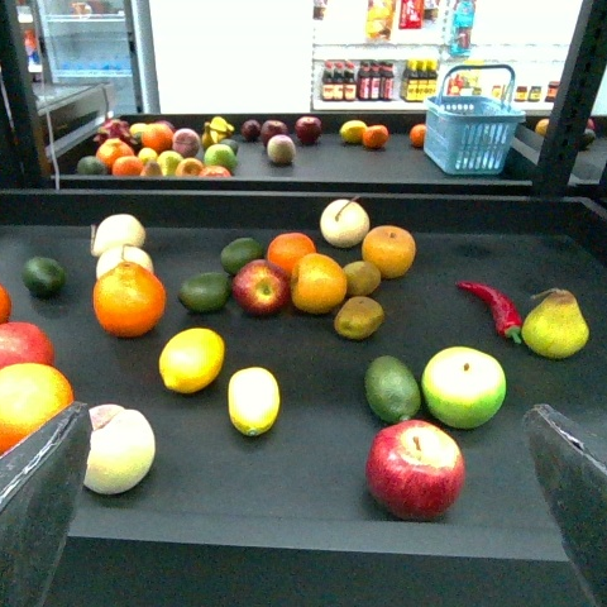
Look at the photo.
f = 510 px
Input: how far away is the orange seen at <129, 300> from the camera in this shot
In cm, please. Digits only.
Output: 67.0
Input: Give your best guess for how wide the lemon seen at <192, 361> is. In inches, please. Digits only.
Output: 3.0
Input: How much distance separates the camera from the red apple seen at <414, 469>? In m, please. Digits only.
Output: 0.415
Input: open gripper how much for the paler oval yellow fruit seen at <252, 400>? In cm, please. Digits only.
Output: 5.6
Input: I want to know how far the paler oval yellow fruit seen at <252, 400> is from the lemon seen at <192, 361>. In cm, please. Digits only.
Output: 9.2
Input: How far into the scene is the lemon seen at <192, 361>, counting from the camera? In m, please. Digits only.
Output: 0.579
